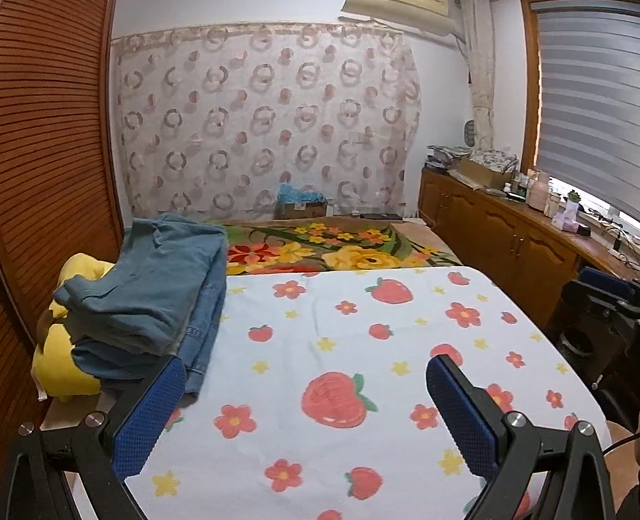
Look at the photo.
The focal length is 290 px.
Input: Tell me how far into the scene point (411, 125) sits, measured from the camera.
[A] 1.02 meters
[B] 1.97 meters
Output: [B] 1.97 meters
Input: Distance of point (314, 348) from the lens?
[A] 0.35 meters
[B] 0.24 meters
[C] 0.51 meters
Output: [A] 0.35 meters
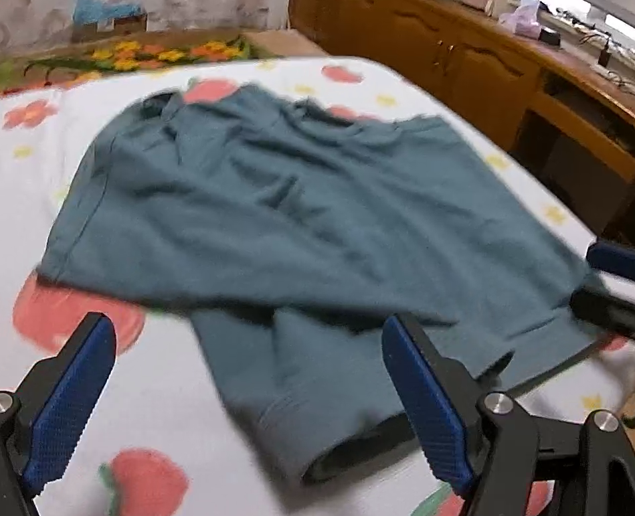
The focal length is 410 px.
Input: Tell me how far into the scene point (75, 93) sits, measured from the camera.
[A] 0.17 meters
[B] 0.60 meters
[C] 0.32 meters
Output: [C] 0.32 meters
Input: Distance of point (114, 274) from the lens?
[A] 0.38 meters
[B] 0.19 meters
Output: [B] 0.19 meters
